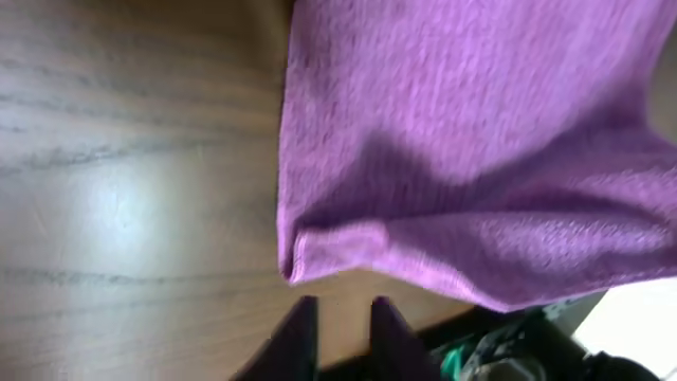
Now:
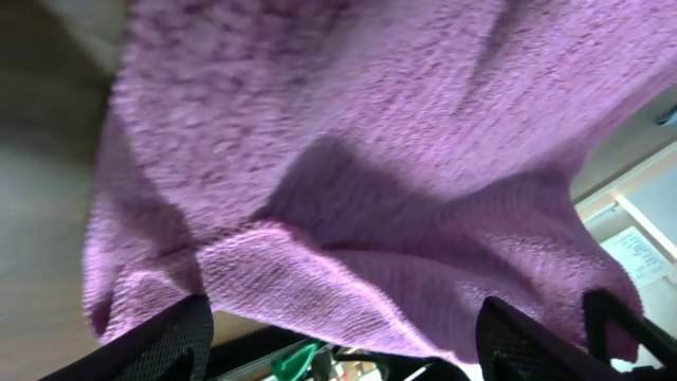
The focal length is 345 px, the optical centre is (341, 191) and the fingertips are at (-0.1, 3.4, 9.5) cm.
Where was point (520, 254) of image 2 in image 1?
[614, 184]
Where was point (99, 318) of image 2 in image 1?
[286, 270]
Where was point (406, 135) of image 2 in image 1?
[435, 108]
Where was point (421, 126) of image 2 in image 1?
[443, 99]
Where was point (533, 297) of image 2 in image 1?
[652, 221]
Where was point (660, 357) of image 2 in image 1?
out of view
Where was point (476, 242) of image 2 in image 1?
[562, 188]
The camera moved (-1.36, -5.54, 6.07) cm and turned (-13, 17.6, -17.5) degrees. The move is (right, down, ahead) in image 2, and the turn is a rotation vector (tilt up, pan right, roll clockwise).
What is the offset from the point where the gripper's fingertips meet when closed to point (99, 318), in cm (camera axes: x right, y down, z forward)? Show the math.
Same point in image 1: (286, 270)
Lens distortion: small
With the camera's turn undone = (286, 270) rotated by (13, -17.6, 17.5) degrees = (160, 156)
Shift in y = 156 − 318 = -162 px
Pixels from centre = 156 − 191 = -35 px
Depth = (focal length × move down − pixels from centre × move ahead) / shift = (345 × (-5.54) − (-35) × 6.07) / (-162) = (-1911.3 − (-212.45)) / (-162) = -1698.85 / (-162) = 10.5 cm
Right of the camera = (x − centre x) × depth / focal length = (99 − 341) × 10.5 / 345 = -7.4 cm
Down from the camera = (y − centre y) × depth / focal length = (318 − 191) × 10.5 / 345 = 3.9 cm
Offset = (right, down, depth) − fingertips = (-7.4, 3.9, 10.5) − (-0.1, 3.4, 9.5) = (-7.3, 0.5, 1.0) cm
Between the fingers? no
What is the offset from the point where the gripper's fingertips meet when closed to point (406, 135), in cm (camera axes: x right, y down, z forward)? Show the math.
Same point in image 1: (435, 108)
Lens distortion: small
With the camera's turn undone = (435, 108) rotated by (13, -17.6, 17.5) degrees = (364, 44)
Shift in y = 44 − 135 = -91 px
Pixels from centre = 44 − 191 = -147 px
Depth = (focal length × move down − pixels from centre × move ahead) / shift = (345 × (-5.54) − (-147) × 6.07) / (-91) = (-1911.3 − (-892.29)) / (-91) = -1019.01 / (-91) = 11.2 cm
Right of the camera = (x − centre x) × depth / focal length = (406 − 341) × 11.2 / 345 = 2.1 cm
Down from the camera = (y − centre y) × depth / focal length = (135 − 191) × 11.2 / 345 = -1.8 cm
Offset = (right, down, depth) − fingertips = (2.1, -1.8, 11.2) − (-0.1, 3.4, 9.5) = (2.2, -5.2, 1.7) cm
Between the fingers? no
